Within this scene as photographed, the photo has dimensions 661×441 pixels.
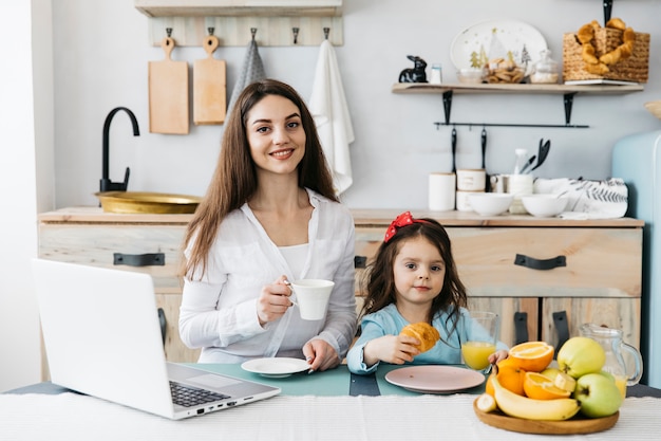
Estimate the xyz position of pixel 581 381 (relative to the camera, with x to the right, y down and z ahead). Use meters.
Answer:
(0.39, 0.25, 1.19)

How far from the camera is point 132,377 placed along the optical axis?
4.09ft

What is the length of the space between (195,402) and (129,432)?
0.43ft

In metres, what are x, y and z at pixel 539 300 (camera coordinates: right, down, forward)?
(0.76, 0.29, 2.83)

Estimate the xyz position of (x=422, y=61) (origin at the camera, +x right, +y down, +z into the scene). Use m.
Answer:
(0.37, -0.64, 3.11)

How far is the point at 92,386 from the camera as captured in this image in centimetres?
133

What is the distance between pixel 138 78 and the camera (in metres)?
3.28

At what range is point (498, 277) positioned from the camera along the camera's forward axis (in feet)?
9.23

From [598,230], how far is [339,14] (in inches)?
52.6

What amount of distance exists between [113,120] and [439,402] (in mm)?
2384

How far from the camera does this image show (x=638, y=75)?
10.2 feet

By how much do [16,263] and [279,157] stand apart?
5.53ft

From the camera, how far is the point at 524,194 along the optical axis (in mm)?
3084

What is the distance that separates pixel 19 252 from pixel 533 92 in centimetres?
220

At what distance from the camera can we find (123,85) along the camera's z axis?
3281 millimetres

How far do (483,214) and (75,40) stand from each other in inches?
72.3

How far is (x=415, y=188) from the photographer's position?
3.31 metres

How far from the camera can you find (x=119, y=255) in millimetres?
2803
